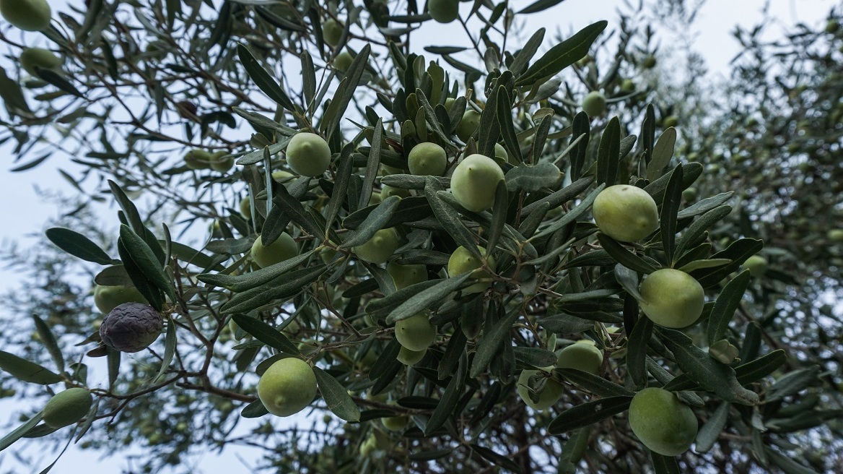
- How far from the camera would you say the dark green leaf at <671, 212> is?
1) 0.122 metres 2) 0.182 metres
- 2)
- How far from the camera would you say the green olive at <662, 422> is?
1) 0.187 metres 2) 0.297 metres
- 1)
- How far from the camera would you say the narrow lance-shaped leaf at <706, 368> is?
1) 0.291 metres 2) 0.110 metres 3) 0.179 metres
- 3)
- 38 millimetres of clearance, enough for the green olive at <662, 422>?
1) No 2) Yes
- 2)
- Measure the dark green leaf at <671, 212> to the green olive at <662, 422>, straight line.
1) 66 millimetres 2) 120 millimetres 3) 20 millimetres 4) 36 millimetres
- 1)
